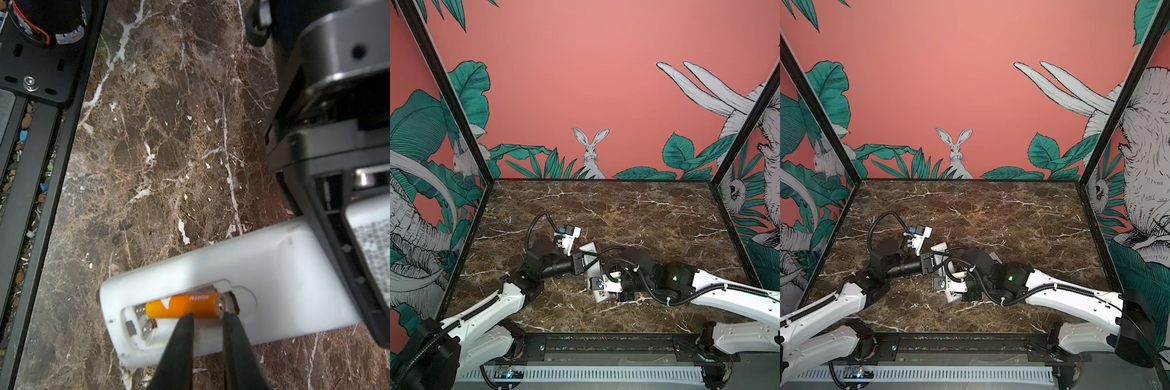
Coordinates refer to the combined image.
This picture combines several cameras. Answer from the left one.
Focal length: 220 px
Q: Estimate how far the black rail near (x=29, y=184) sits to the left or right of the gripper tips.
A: left by 178 mm
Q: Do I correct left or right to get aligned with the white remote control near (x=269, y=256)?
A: right
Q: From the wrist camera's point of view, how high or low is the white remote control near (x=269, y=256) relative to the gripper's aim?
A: up by 23 mm
